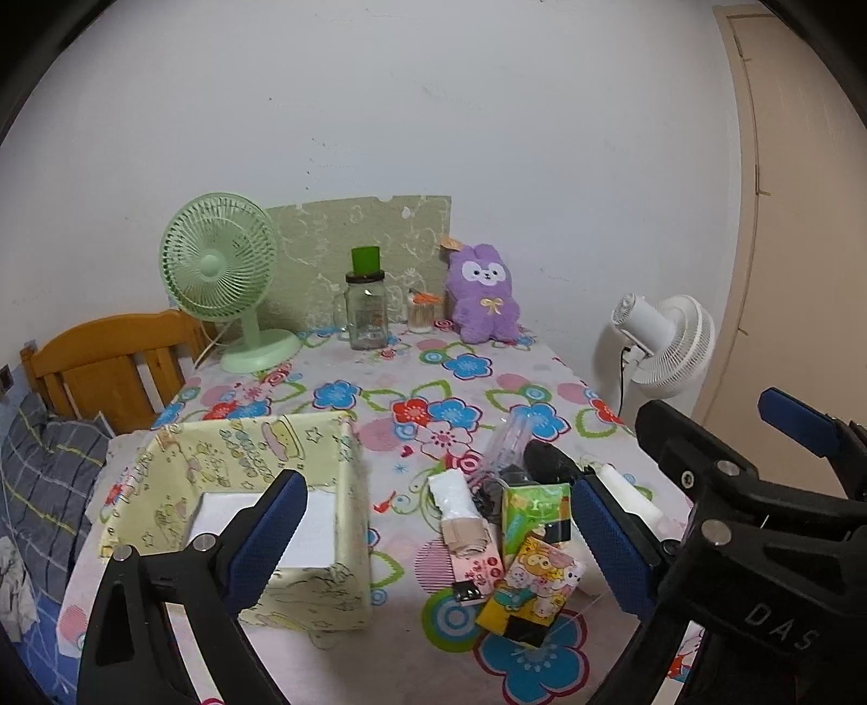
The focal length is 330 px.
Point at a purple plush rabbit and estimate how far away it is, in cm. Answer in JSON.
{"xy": [486, 312], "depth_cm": 62.6}
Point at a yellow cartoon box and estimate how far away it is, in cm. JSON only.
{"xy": [528, 598], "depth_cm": 18.9}
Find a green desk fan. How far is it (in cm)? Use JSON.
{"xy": [218, 248], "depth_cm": 39.4}
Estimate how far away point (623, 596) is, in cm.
6.5
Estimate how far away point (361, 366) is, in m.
0.558
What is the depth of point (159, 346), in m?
0.608
